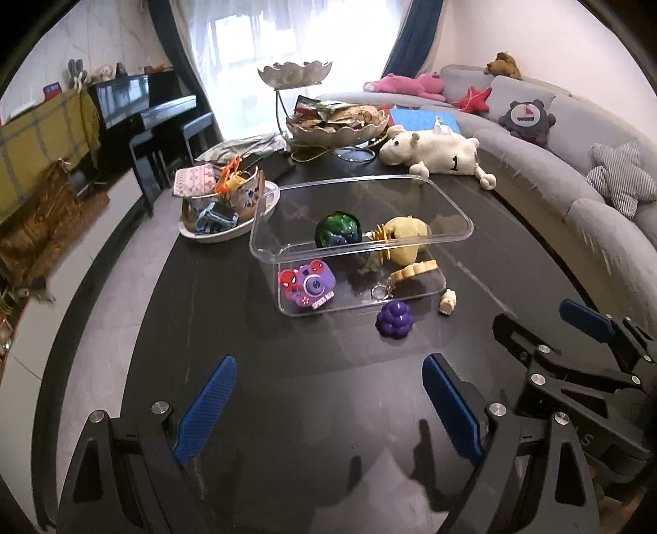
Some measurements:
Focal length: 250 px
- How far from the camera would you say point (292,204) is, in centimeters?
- The camera is 33.9 centimeters from point (292,204).
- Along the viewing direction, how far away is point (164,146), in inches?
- About 60.6 inches from the camera.
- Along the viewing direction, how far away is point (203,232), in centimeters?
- Looks like 39.4 centimeters.
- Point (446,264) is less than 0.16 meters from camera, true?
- No.
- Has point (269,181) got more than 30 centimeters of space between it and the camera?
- Yes.
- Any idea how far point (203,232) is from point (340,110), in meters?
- roughly 0.482 meters
